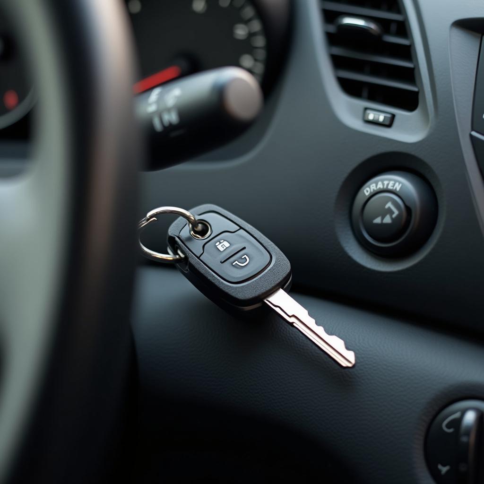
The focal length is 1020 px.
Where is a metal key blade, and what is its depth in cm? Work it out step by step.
Location: (309, 327)
Endpoints: (271, 295), (353, 364)
Size in the image = √((353 − 271)² + (364 − 295)²) = 107 px
True size ≈ 4.3 cm
Distance = focal length × true size ÷ size in the image = 1020 × 4.3 ÷ 107 = 41.0 cm
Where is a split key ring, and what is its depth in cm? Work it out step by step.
Location: (193, 226)
Endpoints: (140, 243), (204, 221)
Size in the image = √((204 − 140)² + (243 − 221)²) = 68 px
True size ≈ 2.8 cm
Distance = focal length × true size ÷ size in the image = 1020 × 2.8 ÷ 68 = 42.0 cm
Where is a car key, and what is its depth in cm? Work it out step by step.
Location: (240, 269)
Endpoints: (153, 210), (354, 357)
Size in the image = √((354 − 153)² + (357 − 210)²) = 249 px
True size ≈ 10.1 cm
Distance = focal length × true size ÷ size in the image = 1020 × 10.1 ÷ 249 = 41.4 cm
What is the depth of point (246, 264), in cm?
41.7
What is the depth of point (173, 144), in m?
0.318
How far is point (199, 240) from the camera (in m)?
0.425
